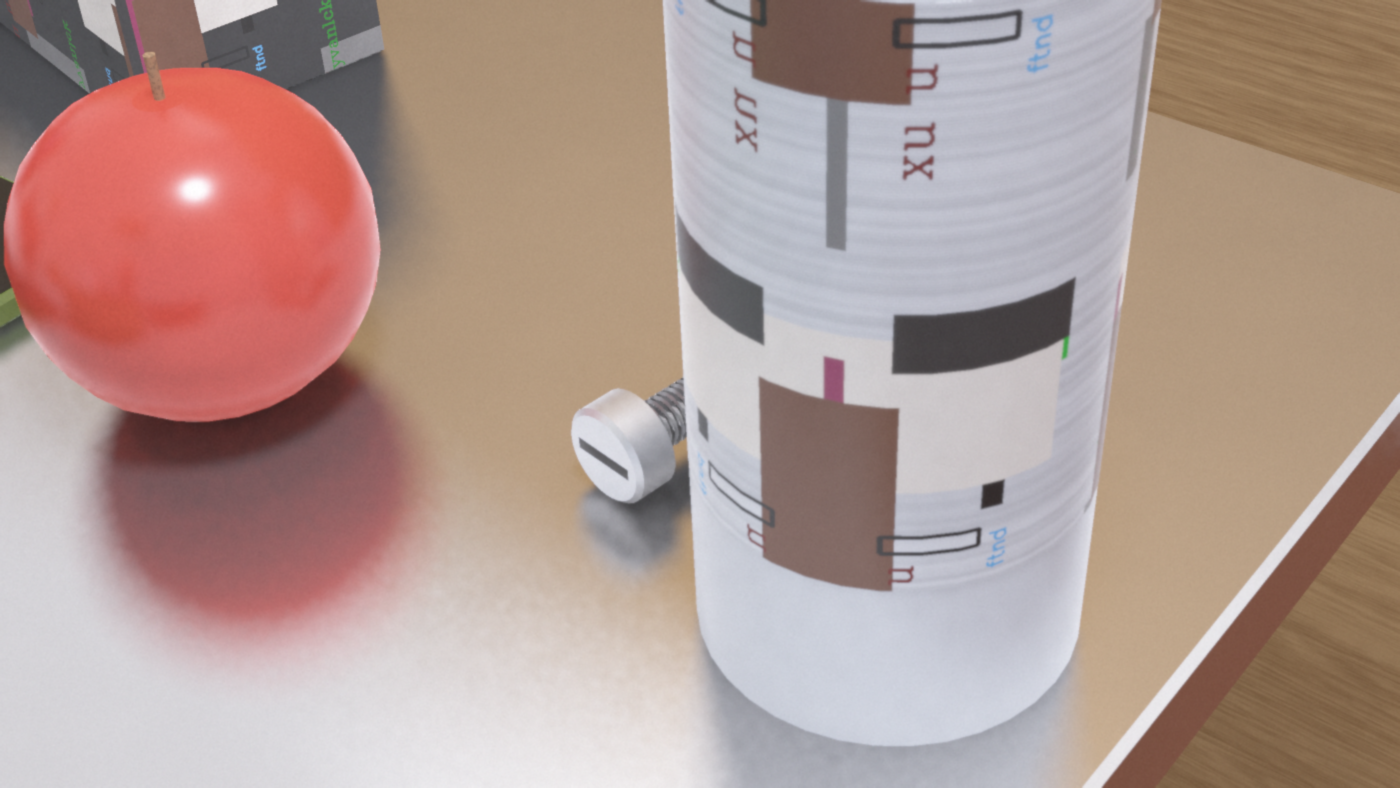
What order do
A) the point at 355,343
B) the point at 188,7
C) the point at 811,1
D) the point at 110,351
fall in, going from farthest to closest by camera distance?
1. the point at 188,7
2. the point at 355,343
3. the point at 110,351
4. the point at 811,1

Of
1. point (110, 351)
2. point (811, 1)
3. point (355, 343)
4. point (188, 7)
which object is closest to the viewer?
point (811, 1)

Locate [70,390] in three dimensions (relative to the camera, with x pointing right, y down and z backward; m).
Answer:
(-0.147, -0.001, -0.431)

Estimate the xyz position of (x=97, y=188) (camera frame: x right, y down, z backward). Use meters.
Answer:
(-0.122, -0.042, -0.373)

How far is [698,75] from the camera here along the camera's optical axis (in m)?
0.27

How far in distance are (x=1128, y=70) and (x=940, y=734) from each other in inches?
5.17

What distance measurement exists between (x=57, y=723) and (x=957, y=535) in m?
0.18

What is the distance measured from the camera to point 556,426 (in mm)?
414

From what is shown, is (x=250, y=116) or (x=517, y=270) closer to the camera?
(x=250, y=116)

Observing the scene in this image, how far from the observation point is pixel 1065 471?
311mm

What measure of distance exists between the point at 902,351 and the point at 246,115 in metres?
0.17

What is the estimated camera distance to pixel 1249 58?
0.58 metres

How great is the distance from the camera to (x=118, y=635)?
0.37m

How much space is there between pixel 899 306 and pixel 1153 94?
0.36m

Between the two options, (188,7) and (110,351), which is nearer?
(110,351)

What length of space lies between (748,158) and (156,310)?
0.16 meters

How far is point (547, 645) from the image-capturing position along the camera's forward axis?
14.25 inches

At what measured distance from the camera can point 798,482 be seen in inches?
11.99

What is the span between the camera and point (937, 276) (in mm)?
273

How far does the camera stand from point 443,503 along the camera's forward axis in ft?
1.30

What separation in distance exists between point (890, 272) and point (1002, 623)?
82mm

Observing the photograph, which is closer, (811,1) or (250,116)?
(811,1)

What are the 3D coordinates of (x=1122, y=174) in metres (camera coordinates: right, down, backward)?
(0.064, -0.033, -0.281)
